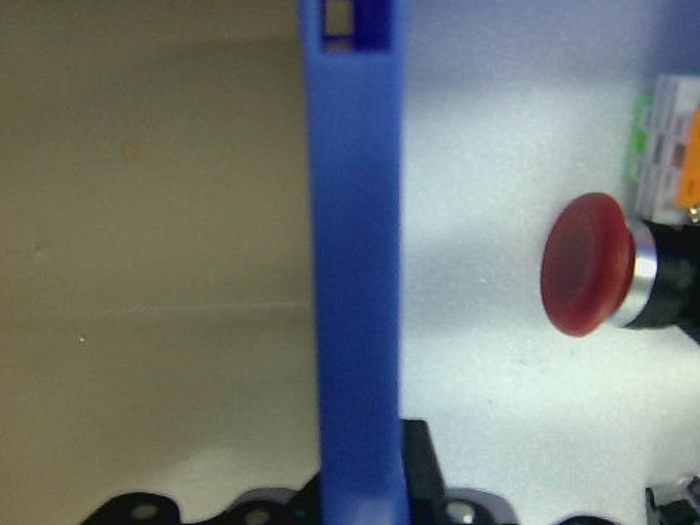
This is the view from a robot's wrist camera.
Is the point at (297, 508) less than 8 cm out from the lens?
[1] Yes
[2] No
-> [2]
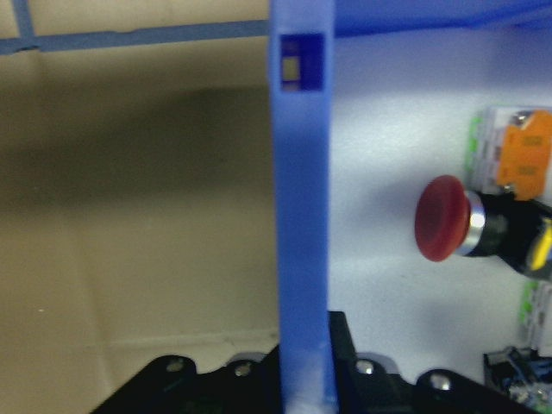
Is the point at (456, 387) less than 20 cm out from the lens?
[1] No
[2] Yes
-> [2]
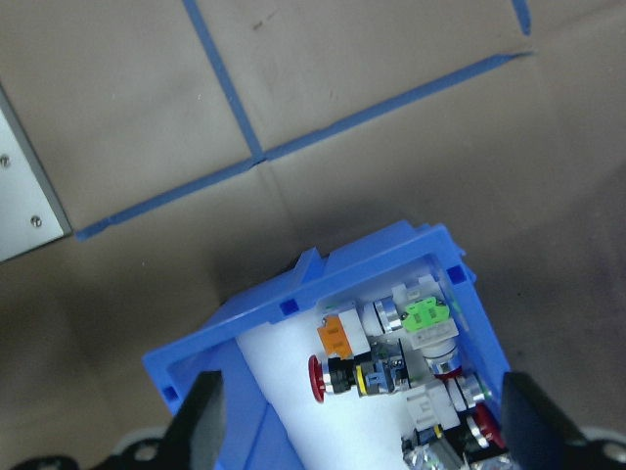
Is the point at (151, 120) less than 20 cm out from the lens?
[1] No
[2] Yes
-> [1]
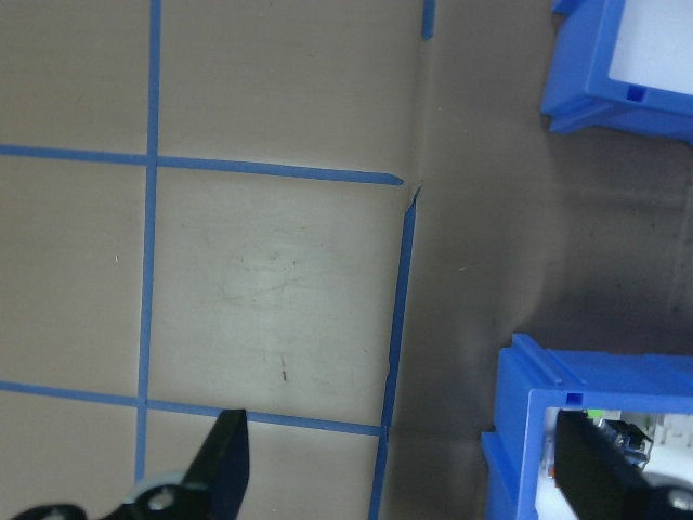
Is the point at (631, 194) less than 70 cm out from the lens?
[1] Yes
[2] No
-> [1]
